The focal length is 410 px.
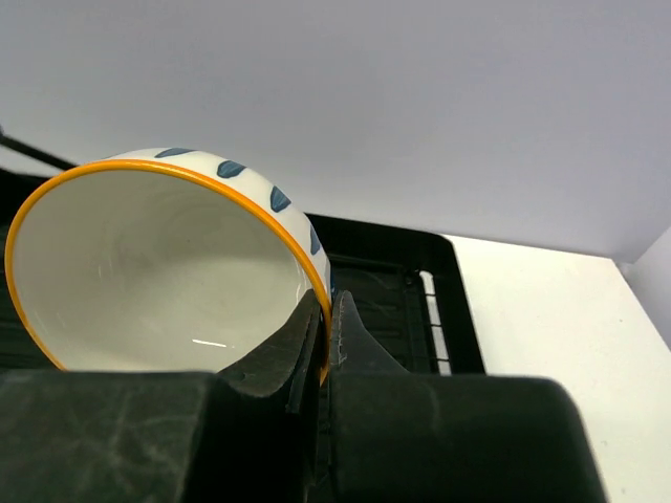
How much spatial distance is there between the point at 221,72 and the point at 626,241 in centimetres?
56.7

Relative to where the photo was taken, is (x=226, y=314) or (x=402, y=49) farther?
(x=402, y=49)

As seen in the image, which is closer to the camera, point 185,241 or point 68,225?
point 68,225

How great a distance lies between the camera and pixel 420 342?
1.241 ft

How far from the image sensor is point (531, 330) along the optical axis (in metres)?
0.467

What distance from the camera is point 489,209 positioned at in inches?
20.82

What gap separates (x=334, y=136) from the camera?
454mm

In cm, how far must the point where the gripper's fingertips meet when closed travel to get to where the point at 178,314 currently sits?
6.4

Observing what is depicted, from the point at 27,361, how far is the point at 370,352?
33.5 cm

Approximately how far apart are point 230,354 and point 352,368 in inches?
3.93

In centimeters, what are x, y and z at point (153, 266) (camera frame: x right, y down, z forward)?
(-7.4, 0.7, 15.9)

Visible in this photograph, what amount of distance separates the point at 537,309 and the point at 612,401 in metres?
0.120

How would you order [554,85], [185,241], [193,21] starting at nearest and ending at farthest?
[185,241] < [193,21] < [554,85]

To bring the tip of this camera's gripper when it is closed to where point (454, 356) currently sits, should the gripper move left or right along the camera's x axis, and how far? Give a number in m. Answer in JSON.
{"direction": "right", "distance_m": 0.095}

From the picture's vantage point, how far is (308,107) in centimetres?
42.9

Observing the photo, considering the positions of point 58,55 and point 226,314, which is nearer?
point 226,314

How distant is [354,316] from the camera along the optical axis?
0.116 metres

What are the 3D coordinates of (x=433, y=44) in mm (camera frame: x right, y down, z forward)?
(84, -193, 386)

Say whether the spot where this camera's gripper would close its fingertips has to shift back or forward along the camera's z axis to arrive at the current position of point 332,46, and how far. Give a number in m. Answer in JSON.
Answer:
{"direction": "forward", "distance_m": 0.237}

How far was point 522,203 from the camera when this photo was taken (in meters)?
0.524

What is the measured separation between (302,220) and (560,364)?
41.8cm

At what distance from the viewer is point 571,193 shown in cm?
51.3

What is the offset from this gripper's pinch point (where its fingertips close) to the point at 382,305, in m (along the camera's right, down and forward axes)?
(0.042, 0.036, 0.252)

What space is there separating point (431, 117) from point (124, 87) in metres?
0.316

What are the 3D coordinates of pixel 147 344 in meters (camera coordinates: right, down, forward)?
(-0.078, 0.038, 0.162)

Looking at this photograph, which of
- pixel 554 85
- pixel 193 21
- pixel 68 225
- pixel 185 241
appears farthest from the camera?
pixel 554 85

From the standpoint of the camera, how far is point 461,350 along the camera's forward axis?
0.326 meters
